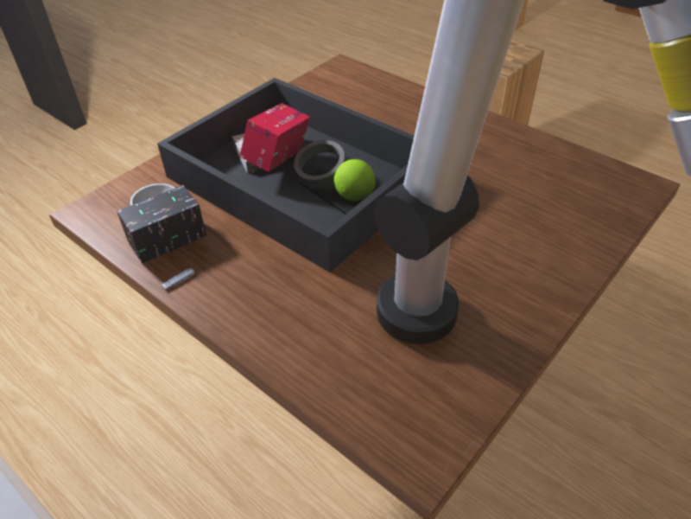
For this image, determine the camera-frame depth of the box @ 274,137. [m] 1.03 m
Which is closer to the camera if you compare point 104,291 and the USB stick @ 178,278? the USB stick @ 178,278
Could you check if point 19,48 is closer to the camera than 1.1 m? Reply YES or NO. NO
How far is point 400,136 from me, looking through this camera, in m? 1.09 m
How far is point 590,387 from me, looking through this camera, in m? 1.76 m
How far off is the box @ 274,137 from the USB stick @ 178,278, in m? 0.29 m
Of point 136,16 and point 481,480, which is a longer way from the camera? point 136,16
